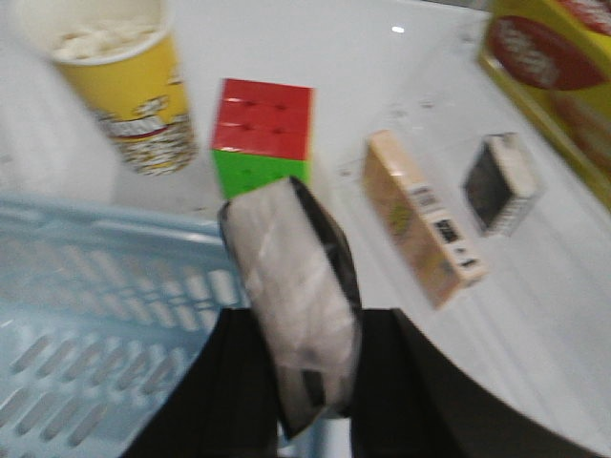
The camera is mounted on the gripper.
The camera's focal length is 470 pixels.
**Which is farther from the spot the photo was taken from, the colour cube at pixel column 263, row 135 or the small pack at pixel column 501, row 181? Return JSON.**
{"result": "small pack"}

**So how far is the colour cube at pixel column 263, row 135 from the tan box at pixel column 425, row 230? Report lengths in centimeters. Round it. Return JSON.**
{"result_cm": 17}

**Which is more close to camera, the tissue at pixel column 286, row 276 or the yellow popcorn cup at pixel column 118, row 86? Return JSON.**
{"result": "tissue"}

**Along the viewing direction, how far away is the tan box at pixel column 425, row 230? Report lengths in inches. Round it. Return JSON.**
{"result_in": 16}

